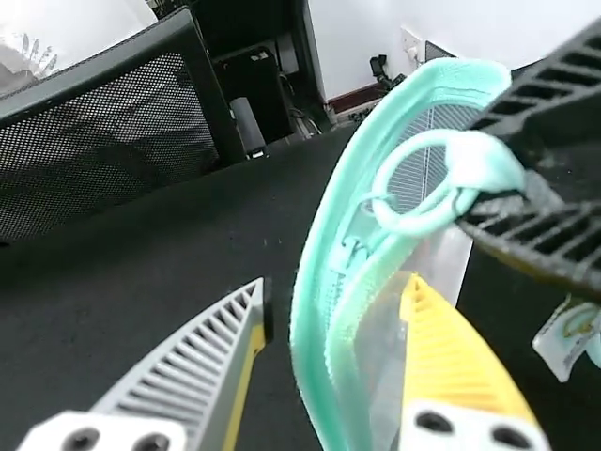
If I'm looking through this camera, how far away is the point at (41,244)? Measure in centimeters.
47.9 cm or so.
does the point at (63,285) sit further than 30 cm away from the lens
yes
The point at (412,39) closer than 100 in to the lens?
yes
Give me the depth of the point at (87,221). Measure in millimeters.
Around 489 mm.
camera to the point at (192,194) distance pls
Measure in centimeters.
48.2 cm, roughly.
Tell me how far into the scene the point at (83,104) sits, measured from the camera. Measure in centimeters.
56.0 cm or so.
